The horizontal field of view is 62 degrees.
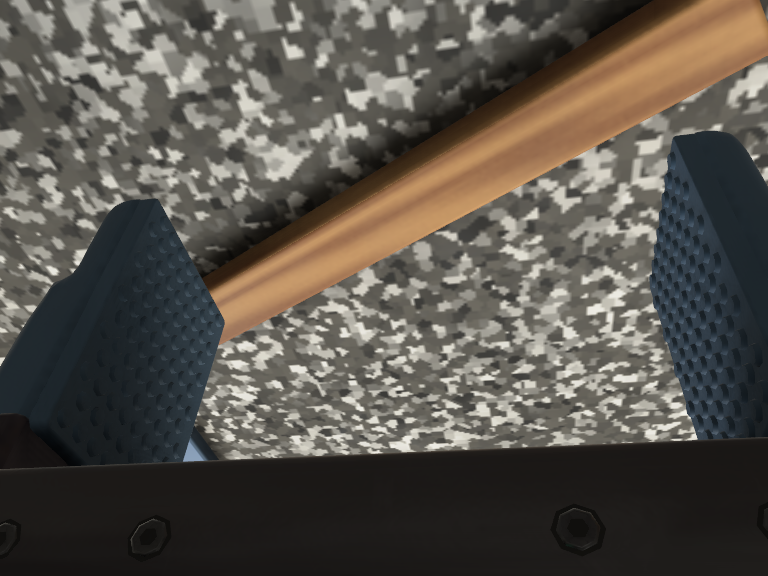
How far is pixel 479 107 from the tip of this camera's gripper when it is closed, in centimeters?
5.3

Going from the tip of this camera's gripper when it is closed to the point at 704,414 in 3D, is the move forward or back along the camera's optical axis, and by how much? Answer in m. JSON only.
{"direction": "back", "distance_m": 0.028}

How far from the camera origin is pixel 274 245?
0.194 m

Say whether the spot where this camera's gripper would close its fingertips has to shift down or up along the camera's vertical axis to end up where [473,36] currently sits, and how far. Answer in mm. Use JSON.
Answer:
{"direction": "up", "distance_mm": 51}

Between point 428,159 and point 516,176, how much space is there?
0.023 m

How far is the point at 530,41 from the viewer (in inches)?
6.00

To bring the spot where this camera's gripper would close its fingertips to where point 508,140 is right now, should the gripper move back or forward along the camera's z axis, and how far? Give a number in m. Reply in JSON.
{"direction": "forward", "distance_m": 0.029}

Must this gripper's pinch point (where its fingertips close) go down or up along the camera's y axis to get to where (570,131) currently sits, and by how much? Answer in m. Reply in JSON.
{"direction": "up", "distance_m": 0.029}

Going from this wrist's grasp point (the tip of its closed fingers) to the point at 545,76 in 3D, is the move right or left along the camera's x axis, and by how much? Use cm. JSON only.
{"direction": "right", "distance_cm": 3.3}

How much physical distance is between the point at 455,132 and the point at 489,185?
0.66 inches

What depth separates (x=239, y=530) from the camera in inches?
2.58

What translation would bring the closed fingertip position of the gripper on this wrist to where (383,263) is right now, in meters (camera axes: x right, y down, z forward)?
(-0.006, 0.001, 0.077)

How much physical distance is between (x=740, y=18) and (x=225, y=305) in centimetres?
16.1

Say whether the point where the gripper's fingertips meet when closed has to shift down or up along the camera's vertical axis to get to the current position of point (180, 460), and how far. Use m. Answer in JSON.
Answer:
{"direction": "down", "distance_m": 0.043}

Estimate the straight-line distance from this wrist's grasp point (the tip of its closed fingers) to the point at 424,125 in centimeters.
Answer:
5.2

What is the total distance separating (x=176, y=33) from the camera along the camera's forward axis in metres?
0.156

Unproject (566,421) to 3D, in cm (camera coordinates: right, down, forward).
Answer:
(7.6, 5.6, 26.8)

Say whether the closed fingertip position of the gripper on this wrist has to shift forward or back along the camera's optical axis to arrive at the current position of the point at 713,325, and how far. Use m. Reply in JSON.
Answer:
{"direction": "back", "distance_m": 0.035}

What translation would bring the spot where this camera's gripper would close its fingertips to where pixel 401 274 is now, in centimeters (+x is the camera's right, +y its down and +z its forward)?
(0.0, 0.5, 8.0)

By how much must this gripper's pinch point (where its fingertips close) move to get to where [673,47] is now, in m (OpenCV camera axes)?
(0.057, -0.043, 0.009)
